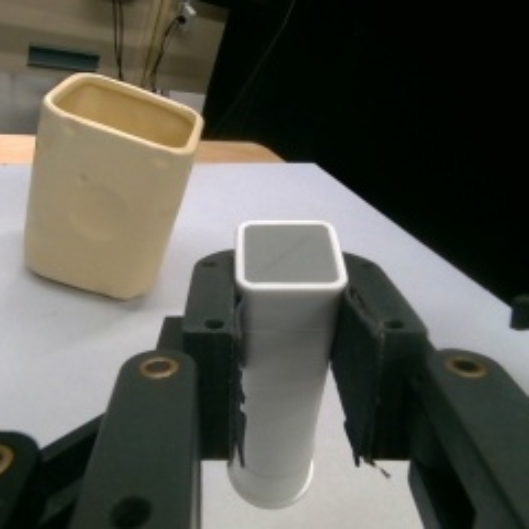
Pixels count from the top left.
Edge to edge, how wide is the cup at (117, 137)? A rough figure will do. It's about 77 mm across.
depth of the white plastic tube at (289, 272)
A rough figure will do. Depth: 98 mm.
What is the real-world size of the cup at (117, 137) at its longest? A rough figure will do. around 127 mm
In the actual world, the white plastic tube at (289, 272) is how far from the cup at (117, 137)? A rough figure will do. approx 163 mm
